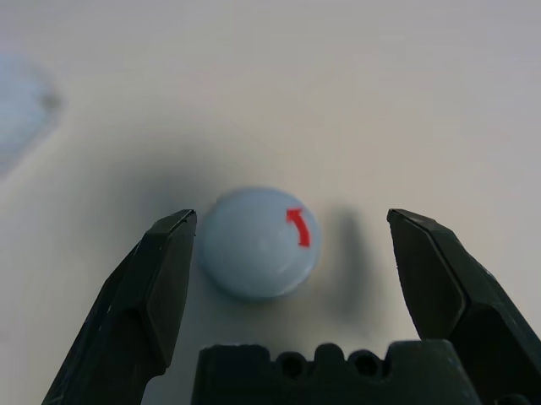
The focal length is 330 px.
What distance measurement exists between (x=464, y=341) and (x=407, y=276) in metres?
0.03

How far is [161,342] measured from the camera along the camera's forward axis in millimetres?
86

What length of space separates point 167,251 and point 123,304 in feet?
0.07

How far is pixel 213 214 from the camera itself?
0.16 meters

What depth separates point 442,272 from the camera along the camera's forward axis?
0.09m

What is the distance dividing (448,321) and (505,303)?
0.01 meters

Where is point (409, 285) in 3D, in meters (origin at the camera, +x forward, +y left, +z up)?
(0.106, -0.047, -0.026)

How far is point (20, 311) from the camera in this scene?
0.14m

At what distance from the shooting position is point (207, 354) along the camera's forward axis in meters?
0.06

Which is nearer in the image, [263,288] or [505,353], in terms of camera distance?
[505,353]

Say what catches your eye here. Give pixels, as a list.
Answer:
- pale round cap (258, 245)

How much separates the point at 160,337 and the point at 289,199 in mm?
92

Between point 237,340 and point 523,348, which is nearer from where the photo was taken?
point 523,348

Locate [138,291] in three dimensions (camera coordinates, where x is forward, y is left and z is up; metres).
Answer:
(0.081, 0.031, -0.022)

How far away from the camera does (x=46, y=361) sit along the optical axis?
0.13 meters

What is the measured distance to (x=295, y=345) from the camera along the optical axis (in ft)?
0.44

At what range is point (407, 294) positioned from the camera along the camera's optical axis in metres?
0.11
